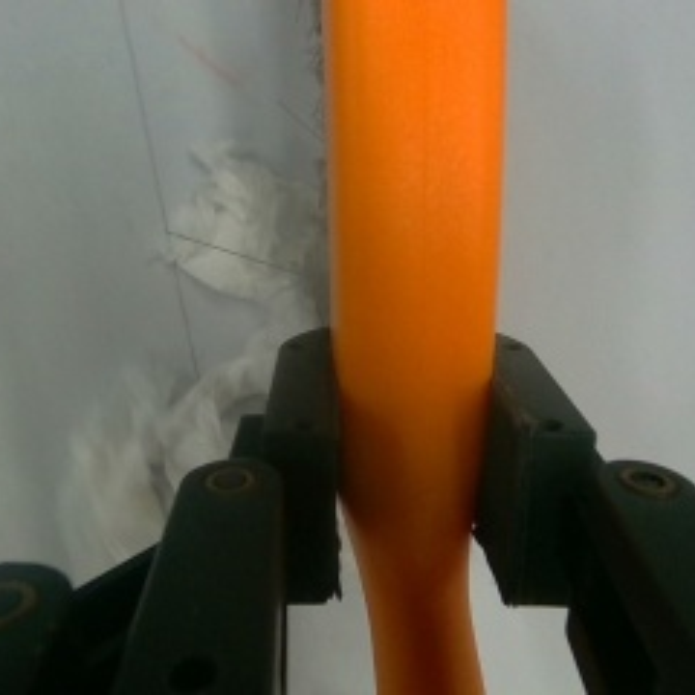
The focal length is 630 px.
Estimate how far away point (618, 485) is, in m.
0.071
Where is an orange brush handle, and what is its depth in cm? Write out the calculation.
Pixel: (412, 218)
Opposite edges: (334, 347), (493, 347)
Apparent size = 493 − 334 = 159 px
Actual size ≈ 2.2 cm
Depth = focal length × actual size ÷ apparent size = 630 × 2.2 ÷ 159 = 8.7 cm
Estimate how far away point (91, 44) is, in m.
0.157
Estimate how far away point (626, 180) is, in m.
0.163
